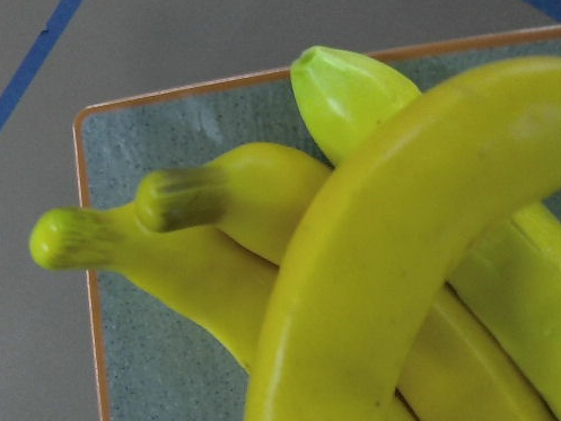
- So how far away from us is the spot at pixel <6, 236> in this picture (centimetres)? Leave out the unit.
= 26.3
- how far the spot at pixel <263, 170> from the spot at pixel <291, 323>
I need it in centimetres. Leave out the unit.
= 5.7
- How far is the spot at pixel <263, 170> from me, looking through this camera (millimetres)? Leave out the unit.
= 159
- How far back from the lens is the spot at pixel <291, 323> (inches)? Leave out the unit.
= 4.6
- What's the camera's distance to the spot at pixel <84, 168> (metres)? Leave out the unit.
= 0.193
